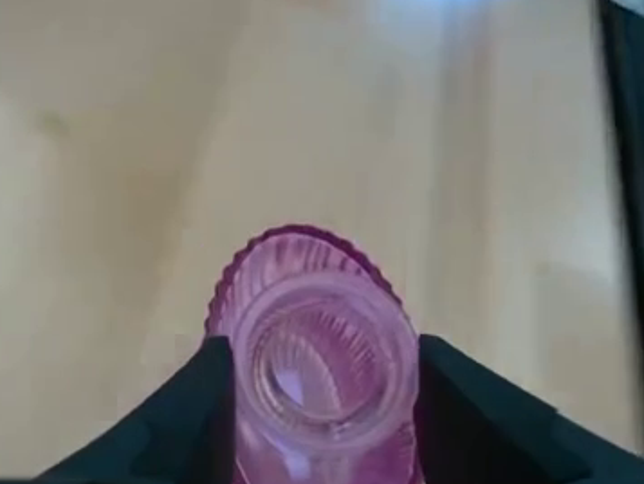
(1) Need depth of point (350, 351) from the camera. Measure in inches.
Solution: 4 in
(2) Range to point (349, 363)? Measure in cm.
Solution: 11 cm
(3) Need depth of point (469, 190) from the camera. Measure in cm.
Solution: 22 cm
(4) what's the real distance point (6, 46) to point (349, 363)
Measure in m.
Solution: 0.15 m
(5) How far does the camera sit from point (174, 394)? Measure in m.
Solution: 0.08 m
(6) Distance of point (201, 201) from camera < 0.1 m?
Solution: No
